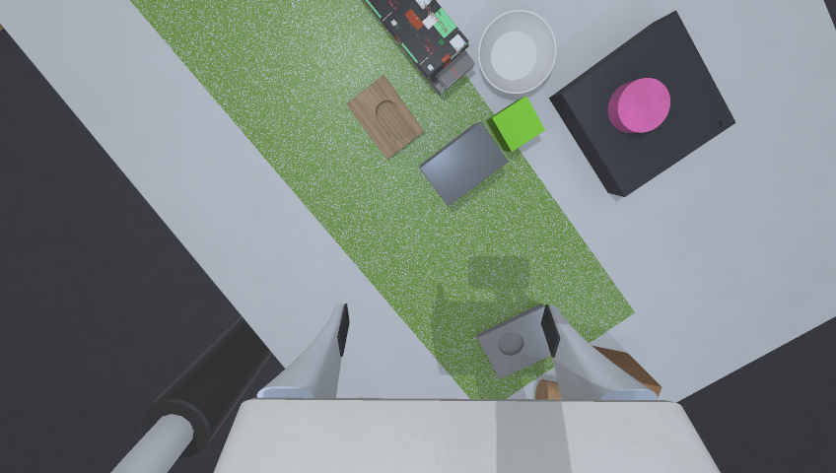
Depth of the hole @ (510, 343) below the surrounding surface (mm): 8
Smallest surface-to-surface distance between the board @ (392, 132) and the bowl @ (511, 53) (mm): 84
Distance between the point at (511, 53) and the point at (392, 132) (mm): 151
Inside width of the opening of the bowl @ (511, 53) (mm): 78
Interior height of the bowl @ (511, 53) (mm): 15
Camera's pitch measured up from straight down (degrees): 13
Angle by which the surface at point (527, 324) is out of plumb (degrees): 90
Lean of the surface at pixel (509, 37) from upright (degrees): 89
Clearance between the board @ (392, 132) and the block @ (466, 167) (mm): 27
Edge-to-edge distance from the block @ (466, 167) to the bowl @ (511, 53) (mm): 41
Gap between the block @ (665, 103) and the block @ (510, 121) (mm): 31
